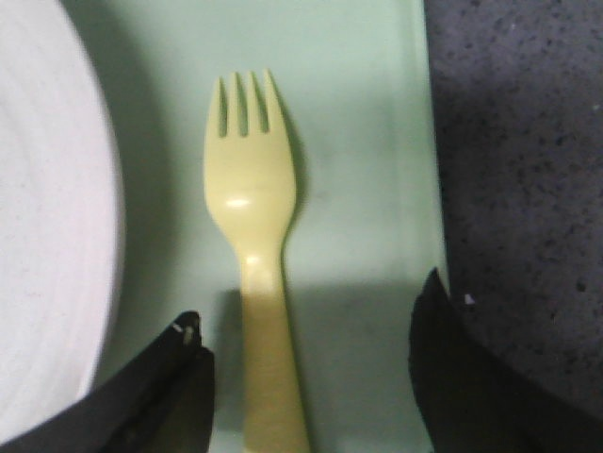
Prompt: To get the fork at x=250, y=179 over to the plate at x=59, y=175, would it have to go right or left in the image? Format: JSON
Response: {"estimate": "left"}

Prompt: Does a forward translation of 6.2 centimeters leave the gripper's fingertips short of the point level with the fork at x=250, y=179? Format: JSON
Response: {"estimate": false}

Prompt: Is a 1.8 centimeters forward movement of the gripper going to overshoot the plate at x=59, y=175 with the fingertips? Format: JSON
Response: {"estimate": false}

